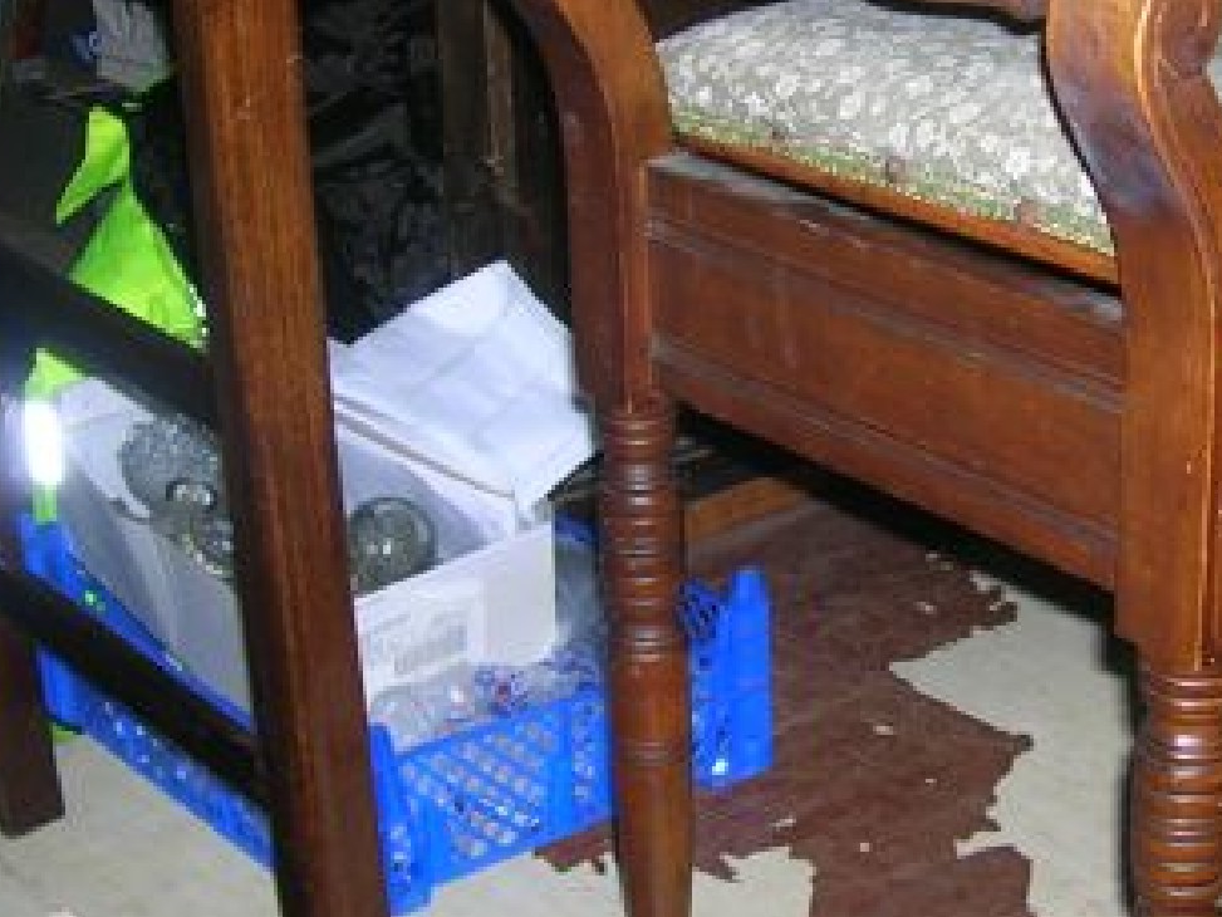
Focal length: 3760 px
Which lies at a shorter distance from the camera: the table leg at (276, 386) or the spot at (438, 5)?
table leg at (276, 386)
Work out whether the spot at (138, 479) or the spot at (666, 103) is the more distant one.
spot at (138, 479)
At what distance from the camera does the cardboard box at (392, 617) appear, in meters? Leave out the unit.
2.36
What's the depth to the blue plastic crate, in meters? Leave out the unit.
2.38
